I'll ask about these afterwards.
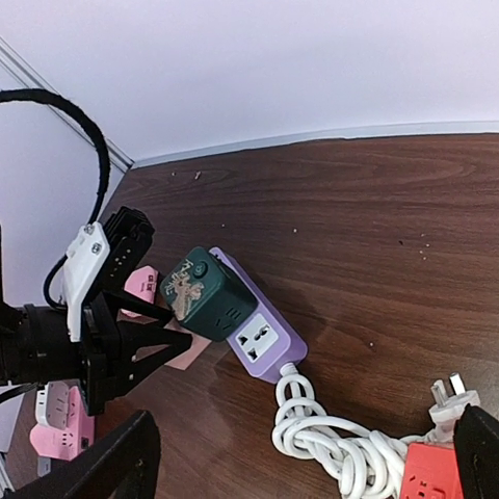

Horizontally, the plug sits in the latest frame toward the right.
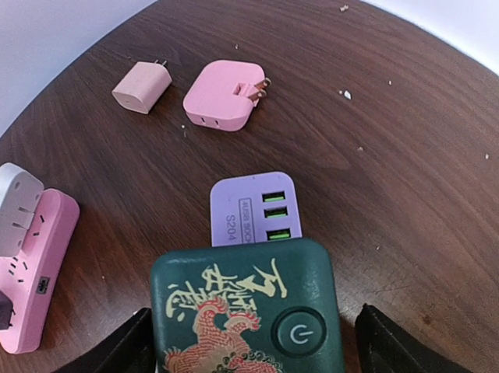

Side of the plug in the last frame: left.
